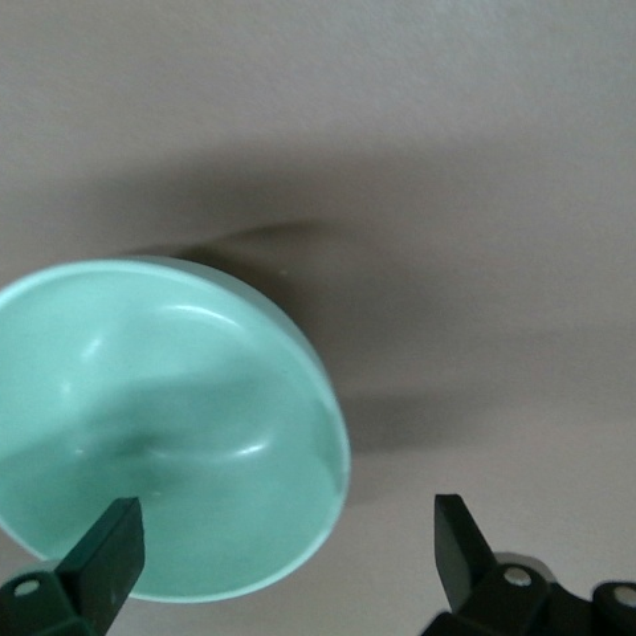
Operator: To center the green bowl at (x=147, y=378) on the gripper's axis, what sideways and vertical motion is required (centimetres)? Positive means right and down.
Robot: -5.8, -3.2
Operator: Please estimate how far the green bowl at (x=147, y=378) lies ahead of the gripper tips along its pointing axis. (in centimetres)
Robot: 4.4
